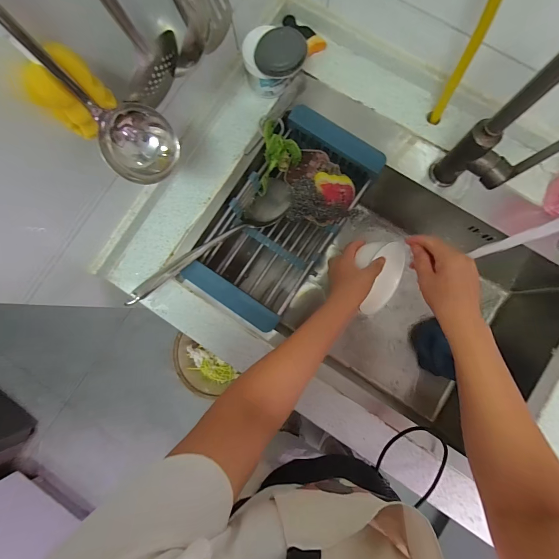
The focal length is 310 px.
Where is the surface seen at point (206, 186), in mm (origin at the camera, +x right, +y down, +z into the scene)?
(-131, -168, 553)

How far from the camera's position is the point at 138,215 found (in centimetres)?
52.1

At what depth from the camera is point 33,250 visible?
0.495 metres

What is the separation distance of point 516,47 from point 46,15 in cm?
55.4

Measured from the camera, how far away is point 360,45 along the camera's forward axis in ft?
1.802

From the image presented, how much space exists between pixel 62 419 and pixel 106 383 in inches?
8.28

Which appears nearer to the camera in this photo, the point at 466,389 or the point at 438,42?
the point at 466,389

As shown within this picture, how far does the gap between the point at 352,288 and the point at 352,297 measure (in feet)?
0.044

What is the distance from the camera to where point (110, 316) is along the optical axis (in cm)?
135.9

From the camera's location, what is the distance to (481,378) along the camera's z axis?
344mm

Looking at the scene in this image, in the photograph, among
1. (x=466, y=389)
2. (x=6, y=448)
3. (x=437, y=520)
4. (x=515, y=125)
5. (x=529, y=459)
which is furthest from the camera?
(x=6, y=448)

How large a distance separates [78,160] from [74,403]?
3.933ft

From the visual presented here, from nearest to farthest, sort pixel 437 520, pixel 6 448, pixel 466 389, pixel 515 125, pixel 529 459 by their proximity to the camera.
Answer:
pixel 529 459 → pixel 466 389 → pixel 437 520 → pixel 515 125 → pixel 6 448

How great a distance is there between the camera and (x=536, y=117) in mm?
504

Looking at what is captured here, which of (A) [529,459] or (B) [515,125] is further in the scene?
(B) [515,125]

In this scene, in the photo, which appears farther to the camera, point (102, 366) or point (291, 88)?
point (102, 366)

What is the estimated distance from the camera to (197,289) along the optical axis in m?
0.530

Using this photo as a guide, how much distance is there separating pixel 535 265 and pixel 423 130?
384 mm

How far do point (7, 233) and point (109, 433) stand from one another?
1.293 m

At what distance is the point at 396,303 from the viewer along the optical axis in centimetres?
70.0

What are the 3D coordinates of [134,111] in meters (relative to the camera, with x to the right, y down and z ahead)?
(-0.156, -0.181, 0.329)

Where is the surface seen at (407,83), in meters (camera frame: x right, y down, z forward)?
(0.230, -0.354, 0.553)

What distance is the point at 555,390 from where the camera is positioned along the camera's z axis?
0.489 meters
